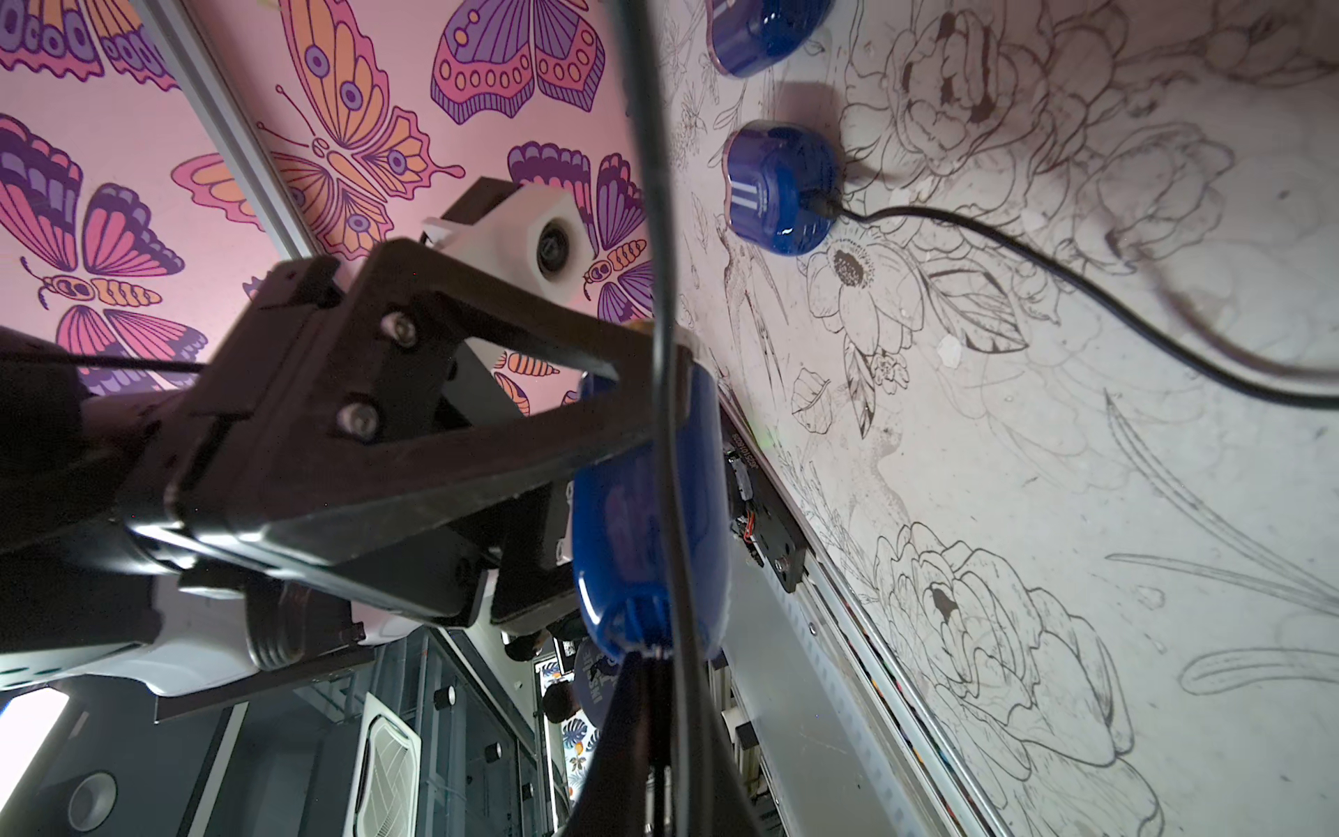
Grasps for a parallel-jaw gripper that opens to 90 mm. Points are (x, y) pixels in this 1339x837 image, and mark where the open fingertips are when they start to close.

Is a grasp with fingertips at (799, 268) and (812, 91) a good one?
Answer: Yes

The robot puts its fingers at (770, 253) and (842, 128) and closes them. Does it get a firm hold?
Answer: Yes

